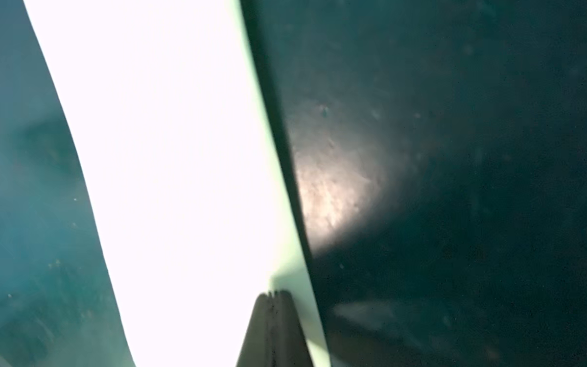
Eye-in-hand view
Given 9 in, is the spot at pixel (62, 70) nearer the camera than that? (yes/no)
Yes.

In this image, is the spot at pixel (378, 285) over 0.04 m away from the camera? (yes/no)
Yes.

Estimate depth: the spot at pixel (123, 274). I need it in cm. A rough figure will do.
~14 cm.

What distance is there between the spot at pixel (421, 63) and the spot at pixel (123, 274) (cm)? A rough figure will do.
~14 cm.

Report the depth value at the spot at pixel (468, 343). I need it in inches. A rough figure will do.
~3 in.

